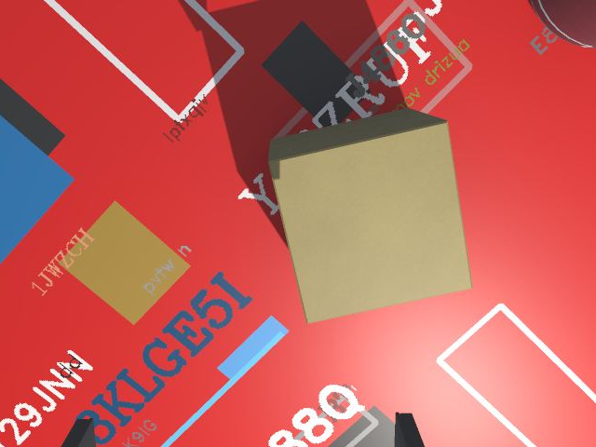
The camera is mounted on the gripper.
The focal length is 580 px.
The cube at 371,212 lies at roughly 19.9 cm from the camera.
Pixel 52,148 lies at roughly 24.9 cm from the camera.
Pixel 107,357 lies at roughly 27.7 cm from the camera.
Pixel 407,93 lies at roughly 24.8 cm from the camera.
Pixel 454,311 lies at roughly 27.6 cm from the camera.
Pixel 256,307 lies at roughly 27.2 cm from the camera.
